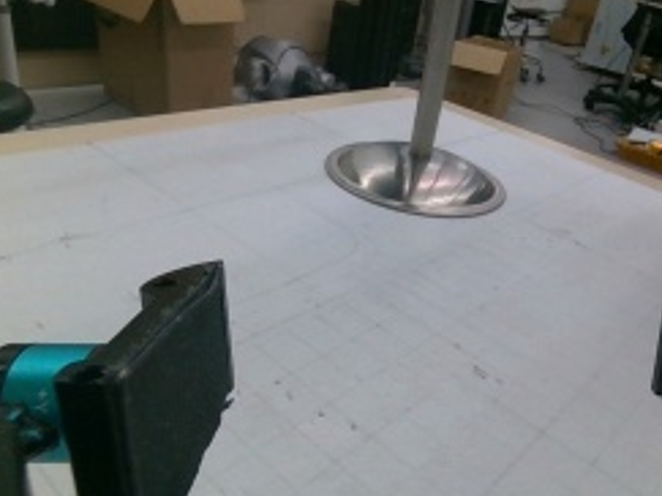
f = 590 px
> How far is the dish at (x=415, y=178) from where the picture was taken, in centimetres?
46.3 centimetres
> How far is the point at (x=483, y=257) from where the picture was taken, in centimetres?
37.5 centimetres
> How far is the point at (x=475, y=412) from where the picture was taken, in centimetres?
24.7 centimetres
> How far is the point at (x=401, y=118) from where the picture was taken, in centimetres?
63.3 centimetres
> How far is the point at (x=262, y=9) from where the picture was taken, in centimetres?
278.0 centimetres
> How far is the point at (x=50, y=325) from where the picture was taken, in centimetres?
26.9 centimetres
